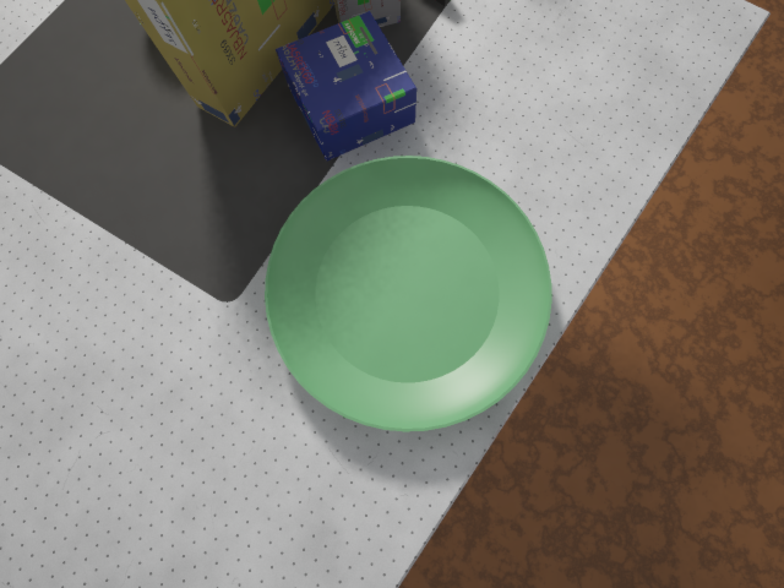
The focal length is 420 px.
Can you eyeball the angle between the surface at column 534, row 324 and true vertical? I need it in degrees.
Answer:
50
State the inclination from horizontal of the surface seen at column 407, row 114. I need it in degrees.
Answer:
90
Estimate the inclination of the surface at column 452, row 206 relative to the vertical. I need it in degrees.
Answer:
63
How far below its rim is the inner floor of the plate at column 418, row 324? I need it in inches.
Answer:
0.8
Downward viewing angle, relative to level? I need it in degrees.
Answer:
75
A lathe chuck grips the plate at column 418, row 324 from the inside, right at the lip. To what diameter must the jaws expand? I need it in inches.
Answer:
7.5
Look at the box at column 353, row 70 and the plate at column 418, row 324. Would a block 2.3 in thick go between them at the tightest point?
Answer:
No.
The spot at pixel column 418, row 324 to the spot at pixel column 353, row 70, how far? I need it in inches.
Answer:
7.7
